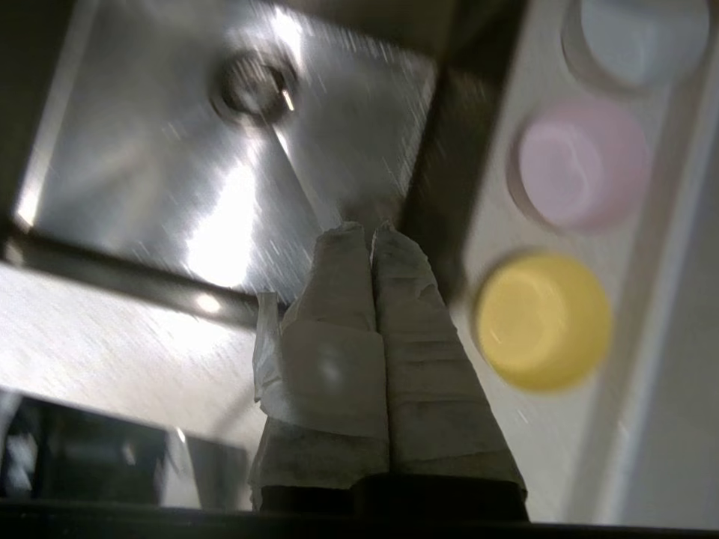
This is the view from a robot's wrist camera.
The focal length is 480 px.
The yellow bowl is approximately 12.3 centimetres in width.
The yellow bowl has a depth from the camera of 45.3 centimetres.
